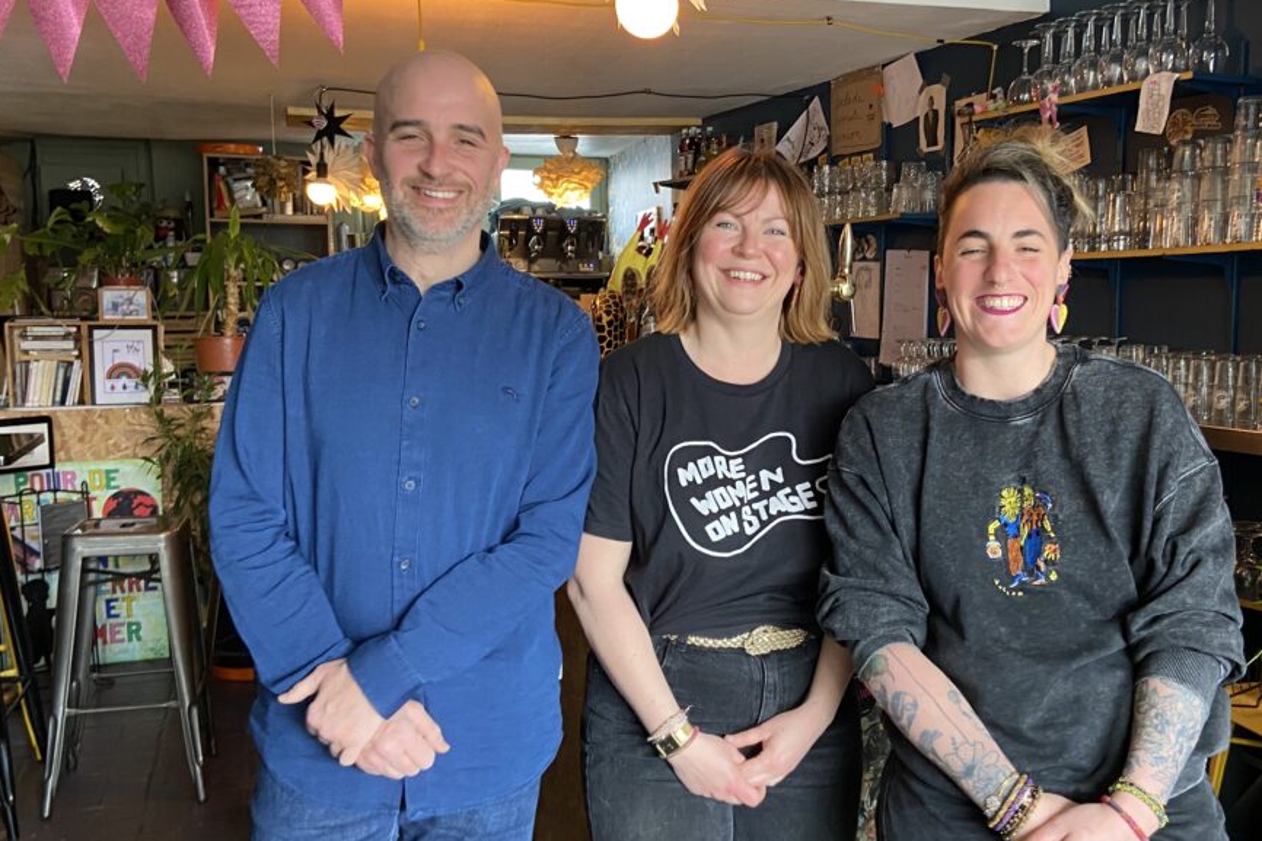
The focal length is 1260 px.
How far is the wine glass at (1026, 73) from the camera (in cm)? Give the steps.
Edges: (1023, 38), (1021, 103)
Actual span ≈ 21.0 cm
Apparent span = √((1023 - 1021)² + (103 - 38)²) = 65 px
Distance from the camera = focal length × actual span / apparent span = 1260 × 21.0 / 65 = 407.1 cm
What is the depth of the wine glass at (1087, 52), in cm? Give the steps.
Edges: (1085, 12), (1086, 92)
Actual span ≈ 24.6 cm
Apparent span = √((1086 - 1085)² + (92 - 12)²) = 80 px
Distance from the camera = focal length × actual span / apparent span = 1260 × 24.6 / 80 = 387.4 cm
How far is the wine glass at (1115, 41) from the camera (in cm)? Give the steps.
Edges: (1115, 5), (1112, 87)
Actual span ≈ 24.6 cm
Apparent span = √((1115 - 1112)² + (87 - 5)²) = 82 px
Distance from the camera = focal length × actual span / apparent span = 1260 × 24.6 / 82 = 378.0 cm
